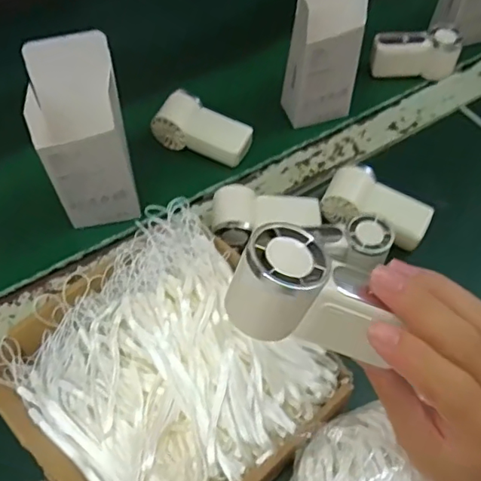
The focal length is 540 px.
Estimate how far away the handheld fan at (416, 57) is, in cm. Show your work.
Edge pixels: (370, 53), (460, 53)
Actual size ~ 9.8 cm
Size in pixels = 460 - 370 = 90 px
Depth = focal length * actual size / size in pixels = 540 * 9.8 / 90 = 58.8 cm
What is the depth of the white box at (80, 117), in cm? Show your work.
Edge pixels: (58, 36), (94, 226)
Actual size ~ 15.6 cm
Size in pixels = sqrt((94 - 58)**2 + (226 - 36)**2) = 193 px
Depth = focal length * actual size / size in pixels = 540 * 15.6 / 193 = 43.6 cm
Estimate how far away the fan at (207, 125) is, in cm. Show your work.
Edge pixels: (158, 109), (244, 156)
Actual size ~ 9.7 cm
Size in pixels = sqrt((244 - 158)**2 + (156 - 109)**2) = 98 px
Depth = focal length * actual size / size in pixels = 540 * 9.7 / 98 = 53.4 cm
